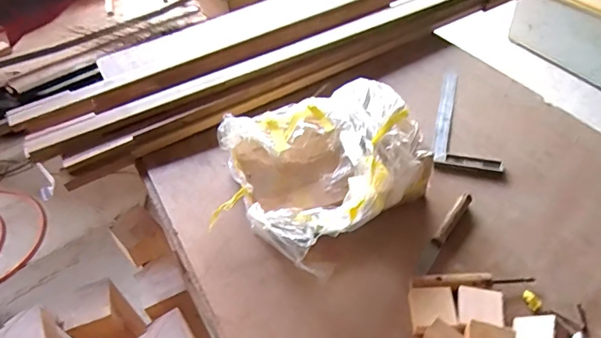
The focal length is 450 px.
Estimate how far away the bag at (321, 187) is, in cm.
81.3
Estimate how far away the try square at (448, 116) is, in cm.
96.3
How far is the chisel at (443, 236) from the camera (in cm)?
76.5
